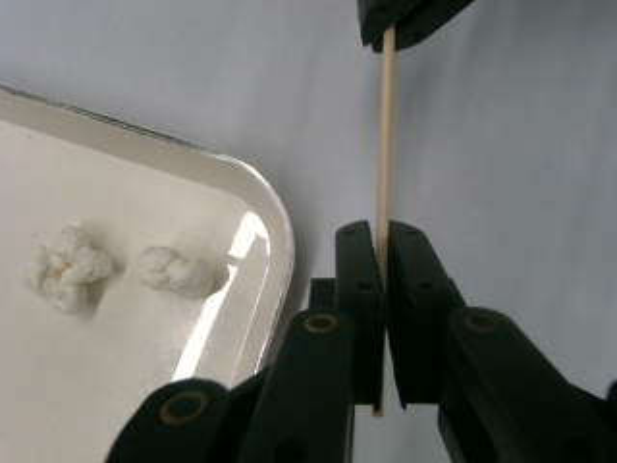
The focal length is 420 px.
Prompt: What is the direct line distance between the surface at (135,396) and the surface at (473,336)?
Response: 4.5 inches.

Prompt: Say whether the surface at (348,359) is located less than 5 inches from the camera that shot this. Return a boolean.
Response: True

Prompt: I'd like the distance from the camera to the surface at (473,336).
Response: 2.5 inches.

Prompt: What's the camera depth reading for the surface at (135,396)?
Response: 5.4 inches.

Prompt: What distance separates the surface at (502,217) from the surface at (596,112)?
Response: 2.0 inches.

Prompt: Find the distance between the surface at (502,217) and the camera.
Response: 5.4 inches.

